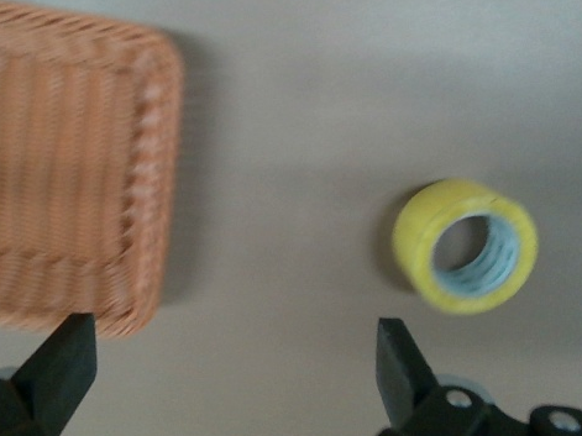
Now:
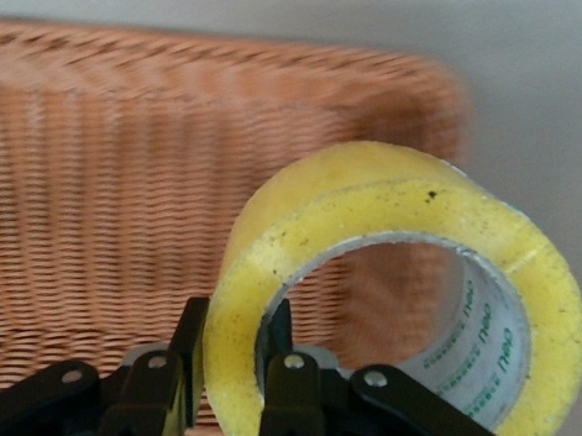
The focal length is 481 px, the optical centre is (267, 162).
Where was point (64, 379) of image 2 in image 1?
on the gripper
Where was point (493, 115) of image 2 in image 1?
[243, 89]
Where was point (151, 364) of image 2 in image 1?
on the gripper
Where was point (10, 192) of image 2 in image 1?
out of view
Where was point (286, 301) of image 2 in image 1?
on the gripper
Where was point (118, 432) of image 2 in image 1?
on the gripper
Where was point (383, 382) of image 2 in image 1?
on the gripper
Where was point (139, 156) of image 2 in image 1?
out of view
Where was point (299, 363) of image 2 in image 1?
on the gripper
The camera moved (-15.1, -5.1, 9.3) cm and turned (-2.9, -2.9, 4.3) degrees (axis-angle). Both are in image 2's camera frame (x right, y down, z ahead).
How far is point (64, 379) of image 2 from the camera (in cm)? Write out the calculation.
Match in image 1: it moves with the camera, so can't triangulate
Estimated depth ≈ 10.8 cm
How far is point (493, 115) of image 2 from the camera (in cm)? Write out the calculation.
Match in image 1: (243, 89)
Lens distortion: small
Corrected for the turn = (243, 89) rotated by (2.9, 2.9, -4.3) degrees = (261, 65)
Disparity in x = 261 - 493 = -232 px
Pixels from centre = 261 - 267 = -6 px
Depth = (focal length · move right - pixels from centre · move ahead) / disparity = (481 · (-15.1) - (-6) · 9.3) / (-232) = (-7263.1 - (-55.8)) / (-232) = -7207.3 / (-232) = 31.1 cm
